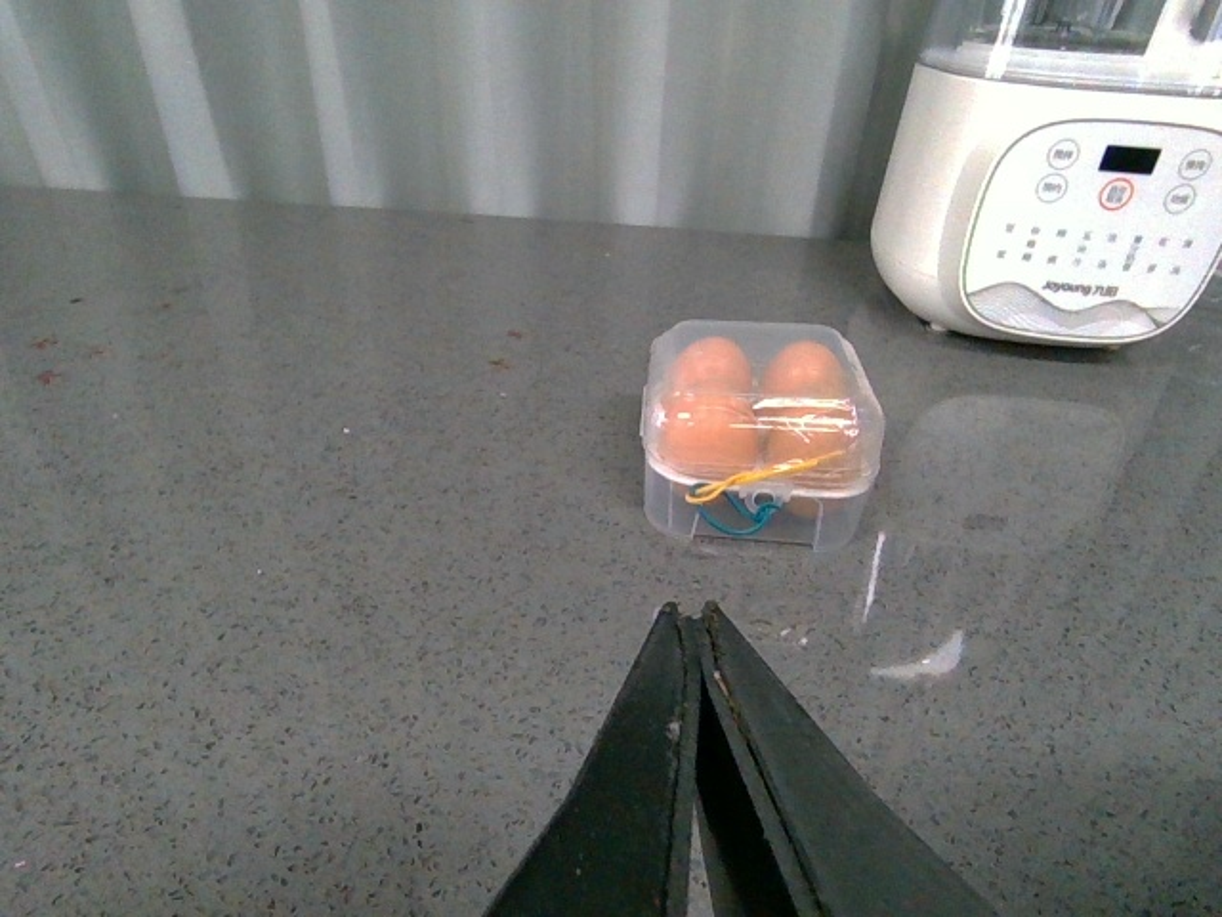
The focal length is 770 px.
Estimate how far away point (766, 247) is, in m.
0.720
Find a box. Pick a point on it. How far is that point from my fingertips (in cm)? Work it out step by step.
Where the fingertips would meet: at (676, 630), depth ≈ 10.2 cm
Box: at (760, 415), depth ≈ 31.0 cm
Ahead = object depth - fingertip depth = 31.0 - 10.2 = 20.8 cm
Right of the fingertips ≈ 5.3 cm
Down from the fingertips ≈ -4.4 cm
Total distance = sqrt(ahead^2 + right^2 + down^2) = sqrt(20.8^2 + 5.3^2 + (-4.4)^2) = 21.9 cm
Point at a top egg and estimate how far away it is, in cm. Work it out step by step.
Pixel: (711, 363)
Edge pixels: (673, 364), (749, 364)
Size in the image = 749 - 673 = 76 px
True size ≈ 3.5 cm
Depth = focal length * true size / size in the image = 770 * 3.5 / 76 = 35.5 cm
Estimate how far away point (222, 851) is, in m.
0.206
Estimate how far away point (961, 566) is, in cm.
32.5
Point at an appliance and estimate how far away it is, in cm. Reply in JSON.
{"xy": [1051, 214], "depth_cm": 45.5}
